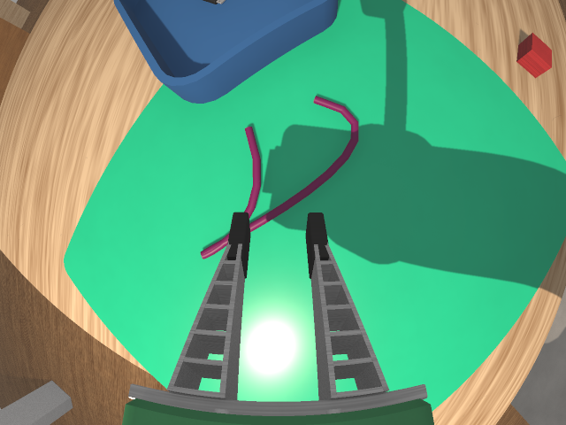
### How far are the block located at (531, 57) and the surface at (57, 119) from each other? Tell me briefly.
Approximately 22.7 in.

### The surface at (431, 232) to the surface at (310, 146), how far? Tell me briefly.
Around 4.7 in.

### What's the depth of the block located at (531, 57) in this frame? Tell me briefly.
About 5.9 in.

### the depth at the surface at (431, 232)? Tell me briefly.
Maybe 7.5 in.

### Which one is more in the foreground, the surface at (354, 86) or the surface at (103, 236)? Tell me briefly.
The surface at (354, 86) is nearer the lens.

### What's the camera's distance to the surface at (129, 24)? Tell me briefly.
I'd say 7.3 in.

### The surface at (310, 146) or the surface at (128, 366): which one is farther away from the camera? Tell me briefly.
The surface at (128, 366) sits farther back.

